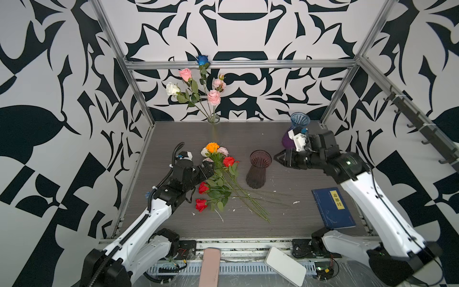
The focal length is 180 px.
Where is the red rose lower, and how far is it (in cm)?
(200, 204), 83.8 cm
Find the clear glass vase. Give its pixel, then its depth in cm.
(213, 118), 99.9 cm
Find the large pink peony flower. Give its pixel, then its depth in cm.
(213, 96), 88.1 cm
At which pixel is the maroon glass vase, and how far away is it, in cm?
(260, 160), 84.4 cm
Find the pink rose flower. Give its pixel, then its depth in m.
(186, 74), 0.842 m
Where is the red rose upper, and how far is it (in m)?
(228, 161), 0.978 m
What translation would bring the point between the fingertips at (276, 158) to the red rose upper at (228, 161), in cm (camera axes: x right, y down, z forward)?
-19.0, 4.6, 27.2
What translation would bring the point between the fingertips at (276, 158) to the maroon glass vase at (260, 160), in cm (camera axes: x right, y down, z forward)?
-4.1, 2.3, 13.9
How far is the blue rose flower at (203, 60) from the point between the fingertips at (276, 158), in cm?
58.0
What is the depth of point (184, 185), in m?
0.634
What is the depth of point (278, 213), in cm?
85.1
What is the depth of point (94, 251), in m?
0.410
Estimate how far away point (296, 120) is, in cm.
100.3
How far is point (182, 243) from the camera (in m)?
0.765
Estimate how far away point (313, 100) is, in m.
1.167
